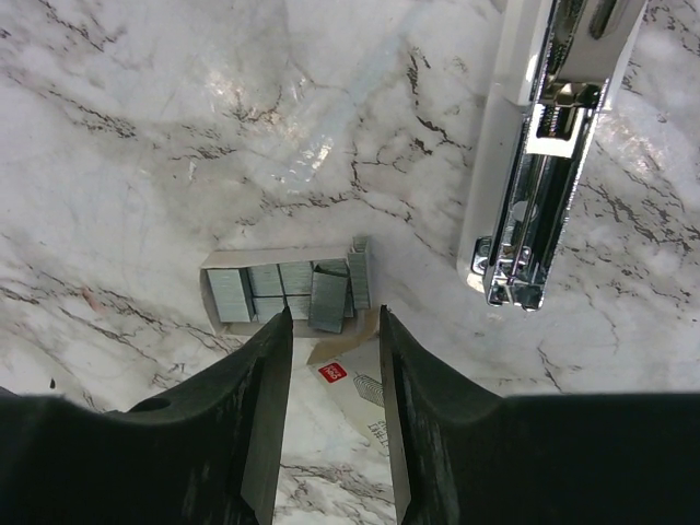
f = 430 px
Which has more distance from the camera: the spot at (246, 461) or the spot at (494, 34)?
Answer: spot at (494, 34)
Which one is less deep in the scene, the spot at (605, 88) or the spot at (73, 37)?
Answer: spot at (605, 88)
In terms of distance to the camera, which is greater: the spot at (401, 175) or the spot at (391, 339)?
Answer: spot at (401, 175)
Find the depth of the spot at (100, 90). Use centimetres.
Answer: 14.1
